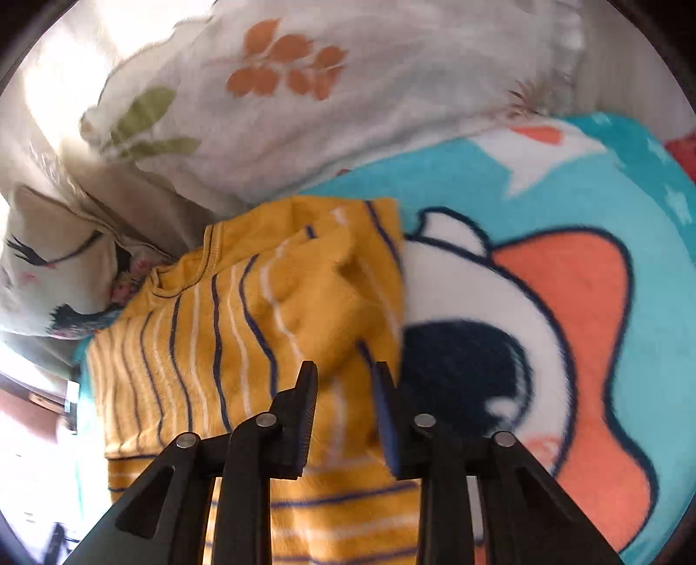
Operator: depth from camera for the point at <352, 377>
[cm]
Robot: 12.6 centimetres
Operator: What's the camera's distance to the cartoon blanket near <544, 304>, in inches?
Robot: 4.7 inches
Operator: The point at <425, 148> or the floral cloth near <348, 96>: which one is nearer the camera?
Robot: the floral cloth near <348, 96>
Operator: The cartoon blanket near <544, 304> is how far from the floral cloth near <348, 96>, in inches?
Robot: 7.4 inches
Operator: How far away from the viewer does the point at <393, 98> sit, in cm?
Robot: 15.8 centimetres
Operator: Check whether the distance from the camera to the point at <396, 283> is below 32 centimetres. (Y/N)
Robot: Y
